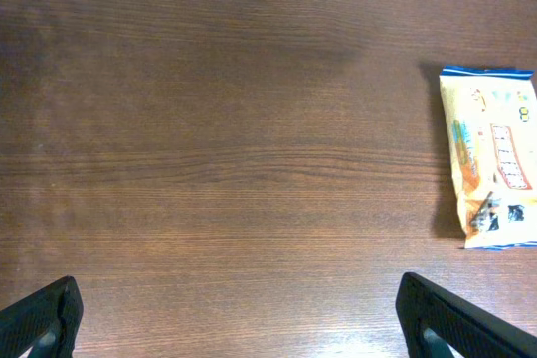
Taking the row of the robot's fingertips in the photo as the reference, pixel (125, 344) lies below it.
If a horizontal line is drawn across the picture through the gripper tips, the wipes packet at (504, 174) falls above it.
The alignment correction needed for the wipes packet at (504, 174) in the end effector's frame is 31.1 centimeters to the right and 8.8 centimeters down.
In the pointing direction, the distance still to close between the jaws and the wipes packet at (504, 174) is 27.1 centimeters.
